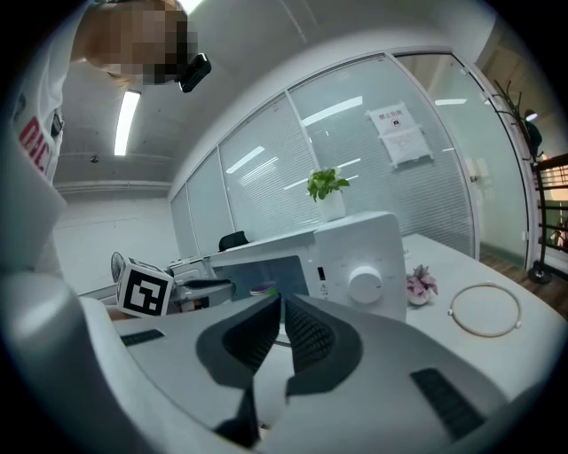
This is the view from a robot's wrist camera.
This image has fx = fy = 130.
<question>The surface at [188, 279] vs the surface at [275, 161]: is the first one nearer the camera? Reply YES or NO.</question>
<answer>YES</answer>
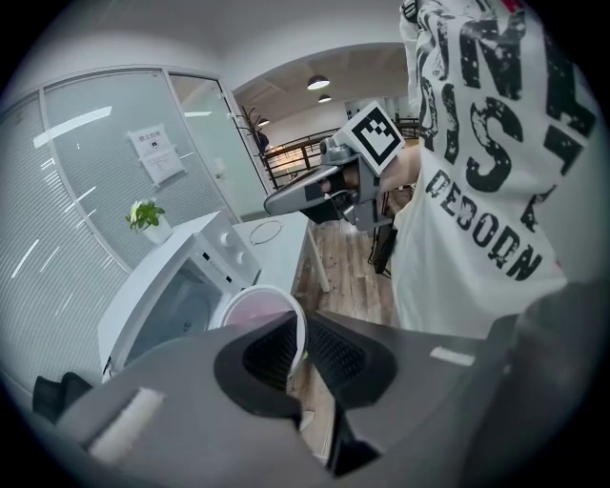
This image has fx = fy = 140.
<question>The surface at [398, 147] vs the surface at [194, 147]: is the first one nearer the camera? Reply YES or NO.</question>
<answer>YES</answer>
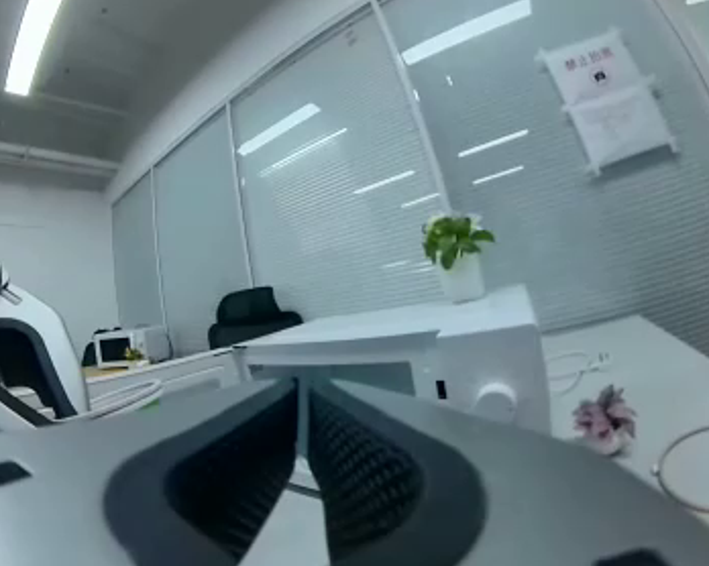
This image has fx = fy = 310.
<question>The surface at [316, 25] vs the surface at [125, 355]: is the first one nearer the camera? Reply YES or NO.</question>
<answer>YES</answer>
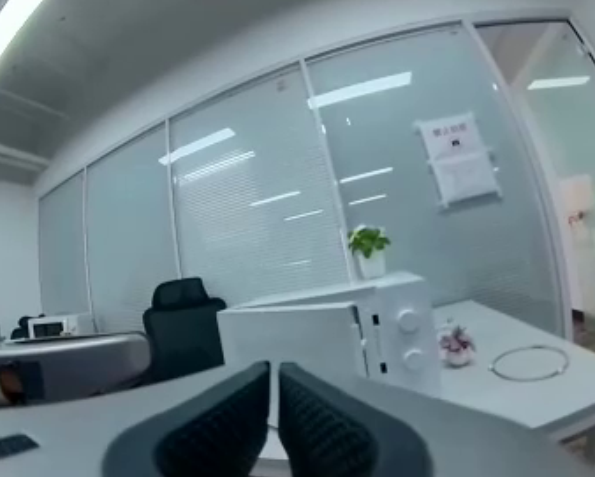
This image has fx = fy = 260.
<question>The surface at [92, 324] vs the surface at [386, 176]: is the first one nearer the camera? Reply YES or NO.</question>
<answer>NO</answer>
